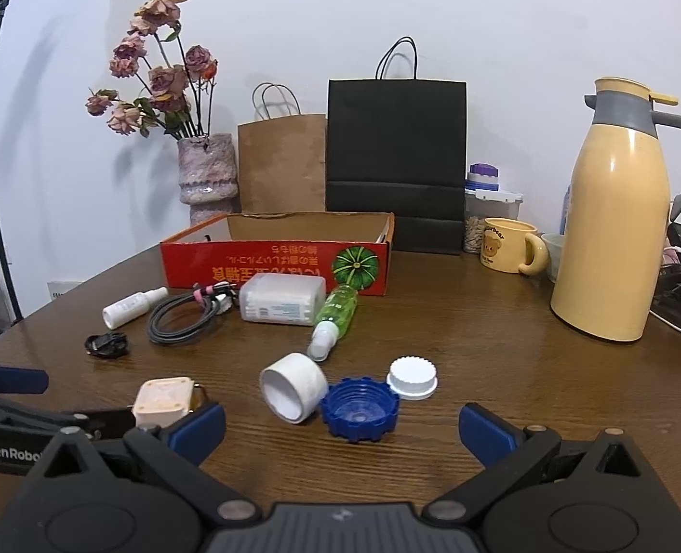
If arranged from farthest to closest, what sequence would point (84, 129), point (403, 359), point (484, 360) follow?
point (84, 129)
point (484, 360)
point (403, 359)

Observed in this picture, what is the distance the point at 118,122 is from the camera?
58.4 centimetres

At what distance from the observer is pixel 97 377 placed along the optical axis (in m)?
0.286

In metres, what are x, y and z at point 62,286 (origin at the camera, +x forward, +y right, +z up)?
(1.075, -1.069, 0.000)

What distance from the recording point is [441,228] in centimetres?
64.4

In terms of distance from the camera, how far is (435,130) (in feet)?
1.941

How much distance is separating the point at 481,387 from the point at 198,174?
0.669 metres

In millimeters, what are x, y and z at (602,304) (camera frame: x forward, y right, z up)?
(332, 302, -23)

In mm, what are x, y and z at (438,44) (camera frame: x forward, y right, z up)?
(625, 203, 502)

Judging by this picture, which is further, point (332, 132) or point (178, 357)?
point (332, 132)

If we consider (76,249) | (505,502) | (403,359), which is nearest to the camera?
(505,502)

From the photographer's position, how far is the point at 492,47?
60.1 centimetres

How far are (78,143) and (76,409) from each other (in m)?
1.041

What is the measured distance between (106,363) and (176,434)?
300 millimetres

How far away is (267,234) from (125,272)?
293 millimetres

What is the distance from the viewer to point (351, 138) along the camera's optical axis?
2.072 feet

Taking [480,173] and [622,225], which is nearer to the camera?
[622,225]

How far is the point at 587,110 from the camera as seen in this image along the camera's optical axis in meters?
0.592

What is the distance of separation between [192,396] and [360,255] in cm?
27.5

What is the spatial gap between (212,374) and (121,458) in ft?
0.799

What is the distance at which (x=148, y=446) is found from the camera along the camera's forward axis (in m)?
0.070

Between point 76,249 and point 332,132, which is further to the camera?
point 76,249

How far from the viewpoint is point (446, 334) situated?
364 millimetres
